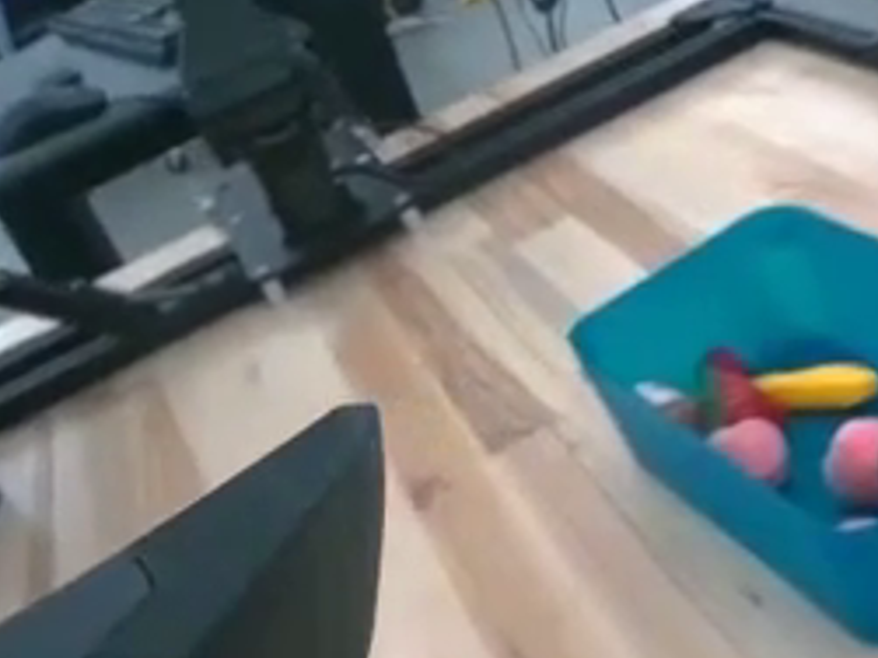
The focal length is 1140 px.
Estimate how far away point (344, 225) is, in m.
0.794
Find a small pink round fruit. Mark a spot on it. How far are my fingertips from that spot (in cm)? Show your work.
Where the fingertips would meet: pixel (637, 442), depth ≈ 10.9 cm
Small pink round fruit: pixel (855, 449), depth ≈ 42.3 cm
Forward = object depth - fingertip depth = 42.3 - 10.9 = 31.4 cm
Right of the fingertips ≈ 11.2 cm
Down from the fingertips ≈ 5.6 cm
Total distance = √(forward² + right² + down²) = √(31.4² + 11.2² + 5.6²) = 33.8 cm
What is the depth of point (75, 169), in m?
1.075
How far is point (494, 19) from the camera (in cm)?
351.3
